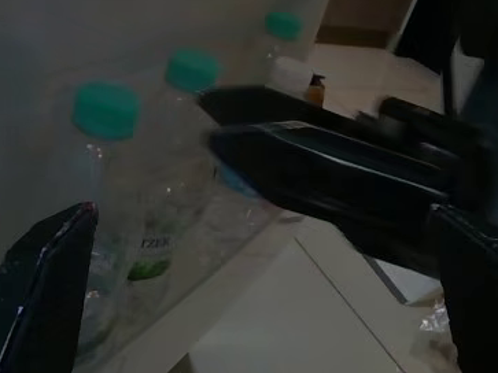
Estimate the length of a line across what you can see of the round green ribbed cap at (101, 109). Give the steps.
Physical size ≈ 2.7 cm
Edge pixels: (73, 104), (137, 117)
Apparent size = √((137 − 73)² + (117 − 104)²) = 65 px
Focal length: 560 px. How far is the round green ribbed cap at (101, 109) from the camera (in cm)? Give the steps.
Distance = focal length × physical size ÷ apparent size = 560 × 2.7 ÷ 65 = 23.3 cm
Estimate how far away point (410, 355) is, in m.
0.91
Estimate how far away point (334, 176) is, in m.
0.15
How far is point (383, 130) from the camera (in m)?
0.18
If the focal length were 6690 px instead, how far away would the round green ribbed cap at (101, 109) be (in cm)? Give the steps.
Distance = focal length × physical size ÷ apparent size = 6690 × 2.7 ÷ 65 = 277.9 cm
